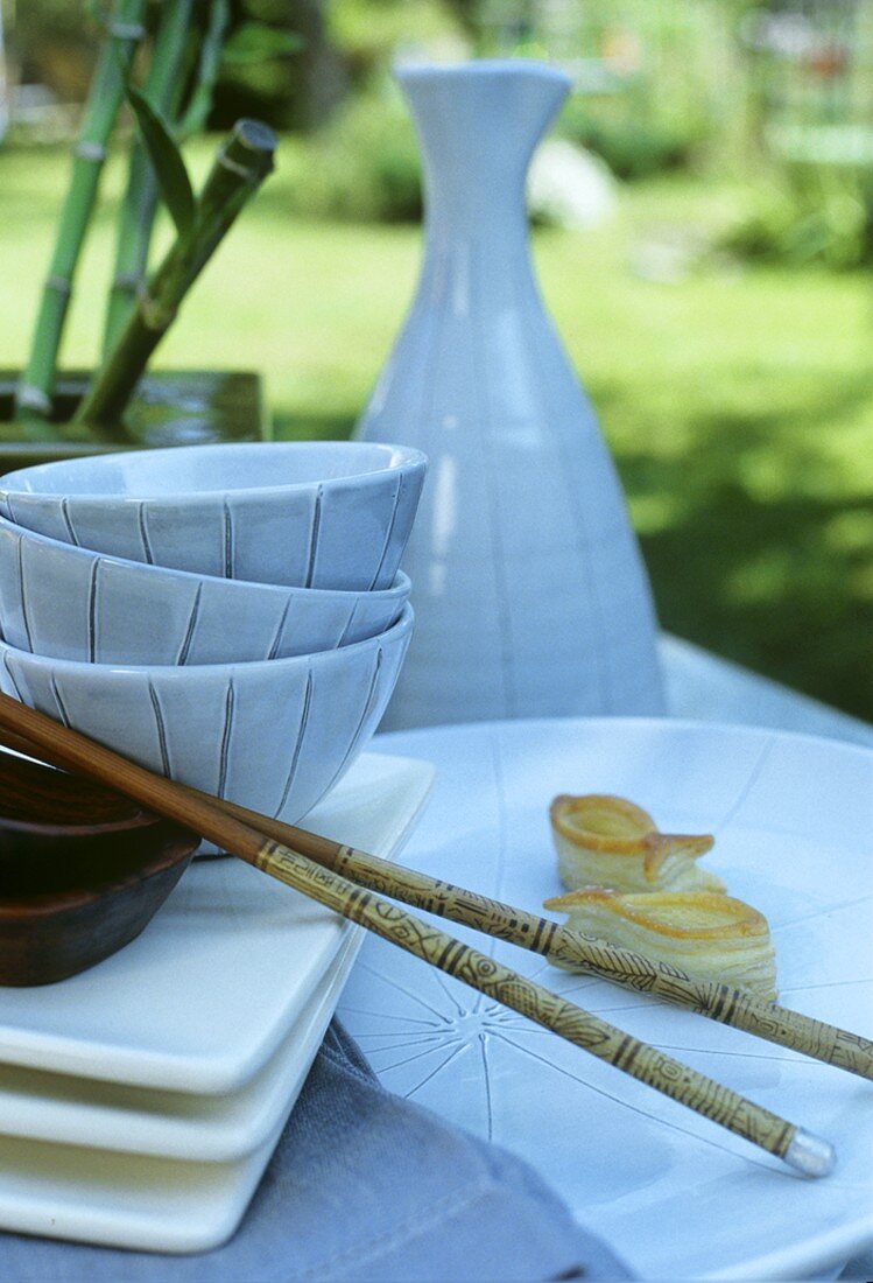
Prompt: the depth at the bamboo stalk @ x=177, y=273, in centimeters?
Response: approx. 84.1 cm

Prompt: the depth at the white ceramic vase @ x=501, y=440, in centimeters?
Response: approx. 91.2 cm

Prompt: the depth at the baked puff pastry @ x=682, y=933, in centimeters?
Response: approx. 68.3 cm

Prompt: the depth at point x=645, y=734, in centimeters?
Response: approx. 84.5 cm

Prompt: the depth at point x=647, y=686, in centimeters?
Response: approx. 94.5 cm

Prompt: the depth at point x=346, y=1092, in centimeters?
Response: approx. 61.4 cm

